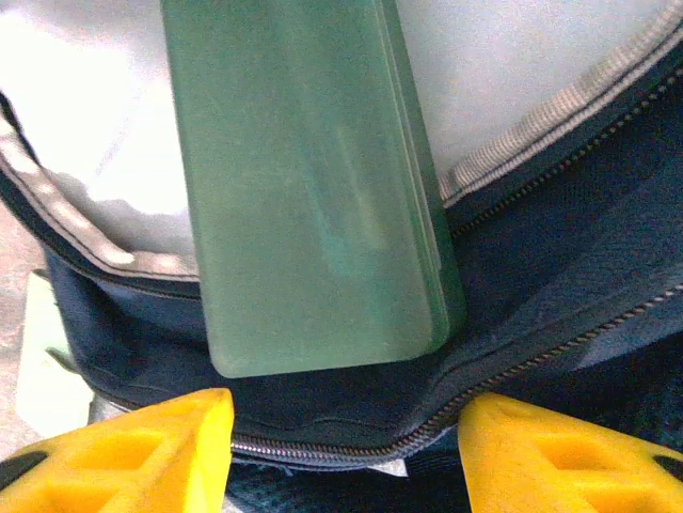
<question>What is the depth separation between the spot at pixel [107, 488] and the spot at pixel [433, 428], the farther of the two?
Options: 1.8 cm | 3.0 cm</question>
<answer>3.0 cm</answer>
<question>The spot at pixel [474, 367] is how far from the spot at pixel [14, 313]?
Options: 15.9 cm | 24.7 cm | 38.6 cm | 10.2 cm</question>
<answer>38.6 cm</answer>
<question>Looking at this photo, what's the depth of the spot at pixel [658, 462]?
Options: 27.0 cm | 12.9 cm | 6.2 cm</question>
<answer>6.2 cm</answer>
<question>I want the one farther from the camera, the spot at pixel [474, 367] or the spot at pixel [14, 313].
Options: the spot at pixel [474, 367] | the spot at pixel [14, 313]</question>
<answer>the spot at pixel [14, 313]</answer>
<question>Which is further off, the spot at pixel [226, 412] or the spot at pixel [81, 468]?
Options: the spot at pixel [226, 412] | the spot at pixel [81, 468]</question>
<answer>the spot at pixel [226, 412]</answer>
